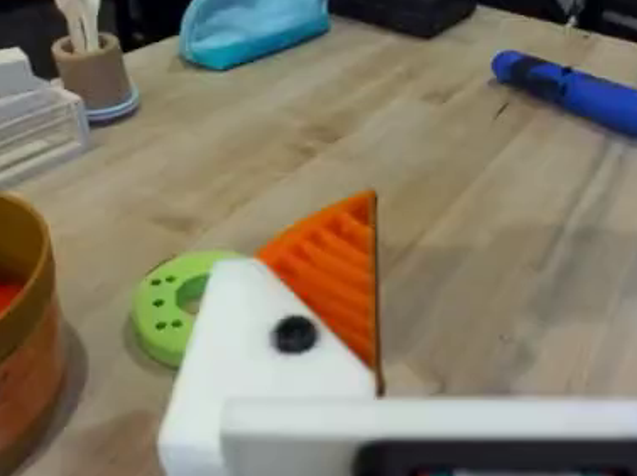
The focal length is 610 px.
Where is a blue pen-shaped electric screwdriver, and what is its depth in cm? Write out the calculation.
Location: (605, 102)
Edge pixels: (579, 115), (591, 77)
Size in the image = sqrt((591 - 579)^2 + (115 - 77)^2) = 40 px
Real size: about 4.3 cm
Distance = focal length * real size / size in the image = 610 * 4.3 / 40 = 65.6 cm
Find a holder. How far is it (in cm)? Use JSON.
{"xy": [95, 78], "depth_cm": 56.8}
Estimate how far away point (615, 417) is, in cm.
11.8
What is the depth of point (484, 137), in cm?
62.0
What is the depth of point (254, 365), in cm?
14.5
